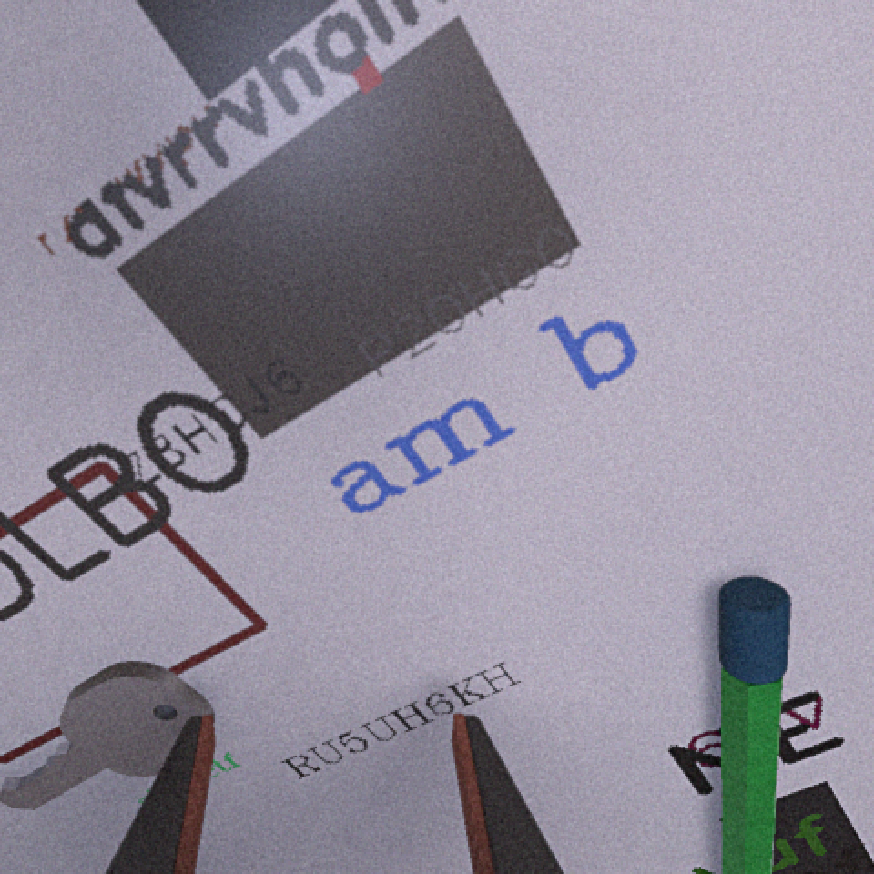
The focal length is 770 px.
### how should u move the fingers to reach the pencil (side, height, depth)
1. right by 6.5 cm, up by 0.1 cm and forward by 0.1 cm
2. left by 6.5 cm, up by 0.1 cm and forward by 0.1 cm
1. right by 6.5 cm, up by 0.1 cm and forward by 0.1 cm

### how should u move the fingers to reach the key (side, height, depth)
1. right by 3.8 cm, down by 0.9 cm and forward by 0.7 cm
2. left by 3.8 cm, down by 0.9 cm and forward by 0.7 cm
2. left by 3.8 cm, down by 0.9 cm and forward by 0.7 cm

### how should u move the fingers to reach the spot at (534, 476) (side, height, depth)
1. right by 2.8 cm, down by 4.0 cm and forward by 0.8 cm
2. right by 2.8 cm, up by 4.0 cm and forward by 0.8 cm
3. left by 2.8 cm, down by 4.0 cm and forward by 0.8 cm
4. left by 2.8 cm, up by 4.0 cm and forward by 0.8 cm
2. right by 2.8 cm, up by 4.0 cm and forward by 0.8 cm

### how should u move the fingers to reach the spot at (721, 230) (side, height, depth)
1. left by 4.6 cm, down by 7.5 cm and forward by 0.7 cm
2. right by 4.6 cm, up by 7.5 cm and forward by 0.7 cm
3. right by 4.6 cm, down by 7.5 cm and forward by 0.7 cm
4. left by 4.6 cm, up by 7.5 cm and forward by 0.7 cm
2. right by 4.6 cm, up by 7.5 cm and forward by 0.7 cm

